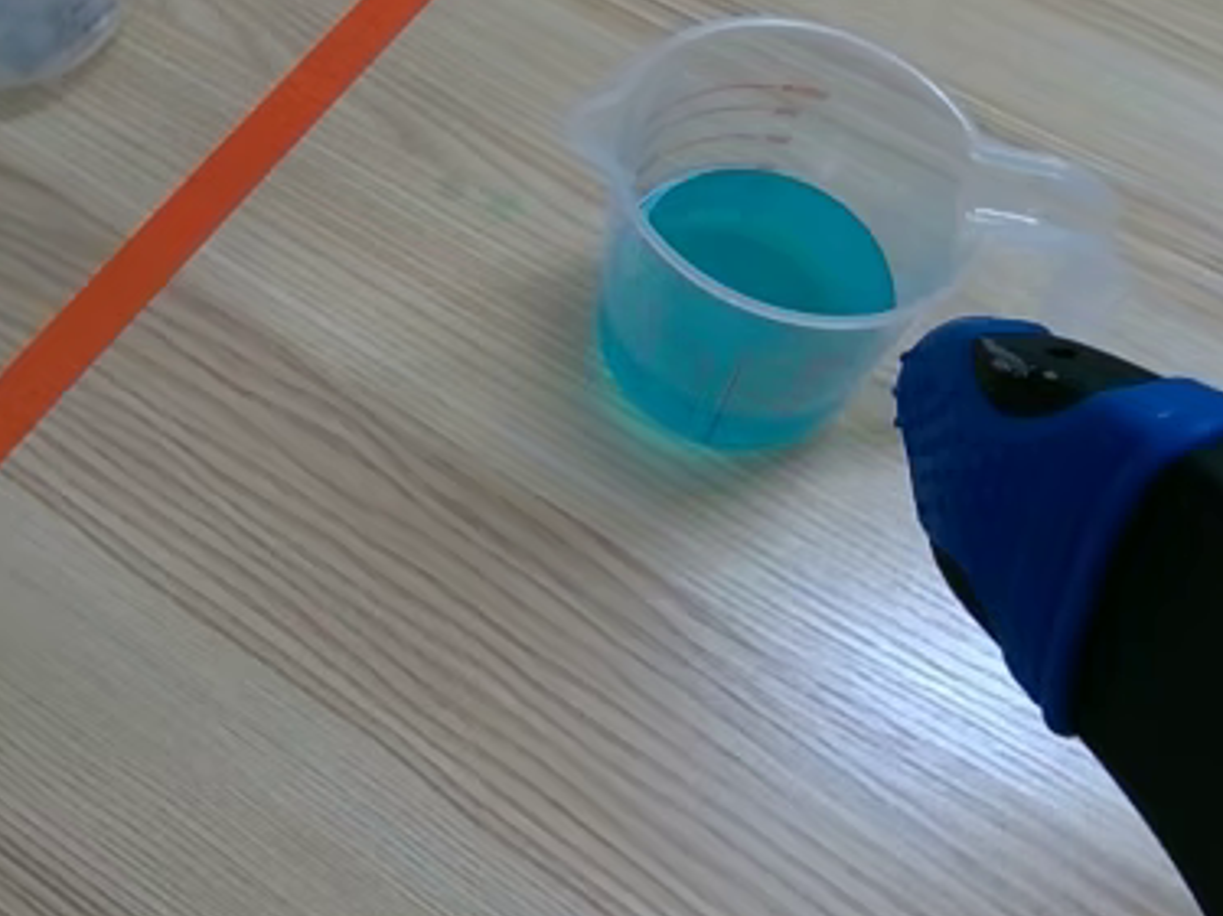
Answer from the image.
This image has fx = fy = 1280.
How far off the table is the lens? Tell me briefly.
It's 333 mm up.
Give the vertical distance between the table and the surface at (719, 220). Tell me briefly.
It's 31 mm up.
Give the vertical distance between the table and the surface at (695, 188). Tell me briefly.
It's 37 mm up.
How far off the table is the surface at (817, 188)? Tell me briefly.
It's 38 mm up.
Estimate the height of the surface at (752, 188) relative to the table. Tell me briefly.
Its height is 36 mm.
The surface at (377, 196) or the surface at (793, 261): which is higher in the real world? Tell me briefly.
It's the surface at (793, 261).
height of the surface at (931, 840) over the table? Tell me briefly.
Its height is 0 mm.
